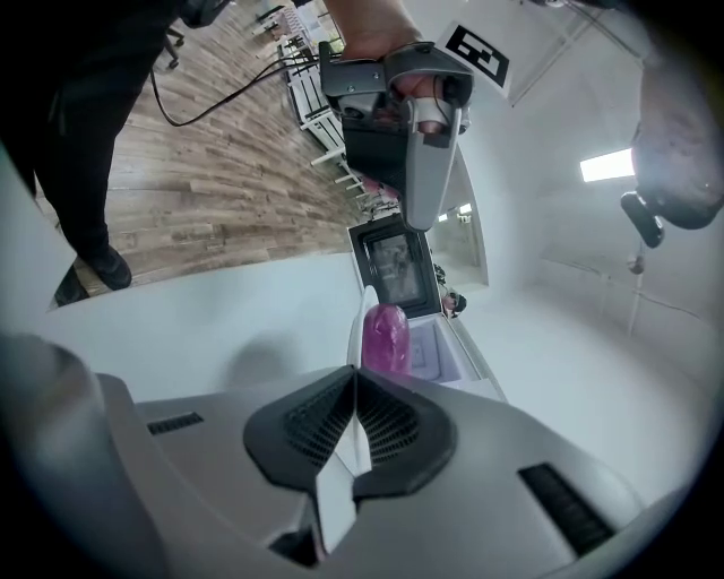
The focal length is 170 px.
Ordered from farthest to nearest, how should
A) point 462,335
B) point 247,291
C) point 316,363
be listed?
point 462,335, point 316,363, point 247,291

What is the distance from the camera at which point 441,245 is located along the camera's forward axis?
4403 mm

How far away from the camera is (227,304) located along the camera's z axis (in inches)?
5.62

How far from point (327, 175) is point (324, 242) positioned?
5.404 feet

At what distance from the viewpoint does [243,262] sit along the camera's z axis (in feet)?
3.200

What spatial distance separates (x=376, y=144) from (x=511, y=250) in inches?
118.83

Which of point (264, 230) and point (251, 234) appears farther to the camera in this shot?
point (264, 230)

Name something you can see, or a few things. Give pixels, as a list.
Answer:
- eggplant (384, 337)

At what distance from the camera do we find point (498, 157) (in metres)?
1.743

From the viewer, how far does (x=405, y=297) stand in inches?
22.26

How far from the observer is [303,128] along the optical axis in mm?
2111

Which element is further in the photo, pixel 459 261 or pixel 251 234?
pixel 459 261

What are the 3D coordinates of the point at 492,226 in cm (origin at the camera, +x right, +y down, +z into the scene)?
(196.1, -84.3, 207.1)

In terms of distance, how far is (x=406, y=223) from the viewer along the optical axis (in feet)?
0.477

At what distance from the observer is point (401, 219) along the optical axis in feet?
1.700

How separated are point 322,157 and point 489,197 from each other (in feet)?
8.556

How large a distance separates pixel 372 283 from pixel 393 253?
0.394 feet

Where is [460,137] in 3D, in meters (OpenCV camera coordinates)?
(1.497, -2.160, 1.827)
